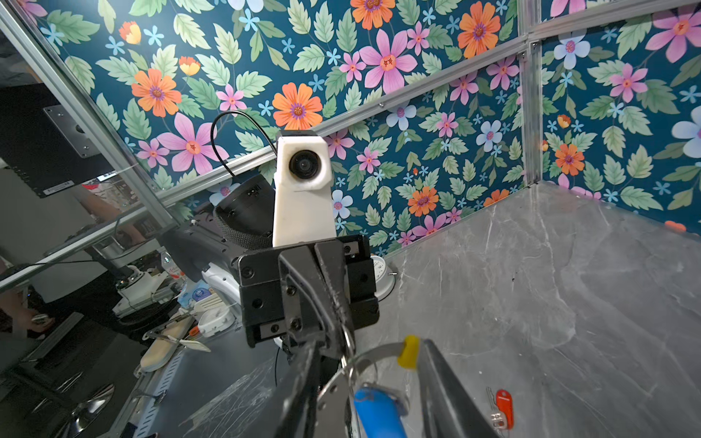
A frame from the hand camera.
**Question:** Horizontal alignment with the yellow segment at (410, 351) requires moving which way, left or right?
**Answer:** Right.

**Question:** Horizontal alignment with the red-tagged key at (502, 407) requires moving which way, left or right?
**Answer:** Right.

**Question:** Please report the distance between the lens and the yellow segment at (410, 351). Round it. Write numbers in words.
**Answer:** Nine centimetres.

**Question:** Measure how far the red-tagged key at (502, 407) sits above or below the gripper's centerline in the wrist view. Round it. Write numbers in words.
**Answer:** Down by thirty-two centimetres.

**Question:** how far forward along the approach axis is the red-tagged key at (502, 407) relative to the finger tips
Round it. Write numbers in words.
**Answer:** Fourteen centimetres.

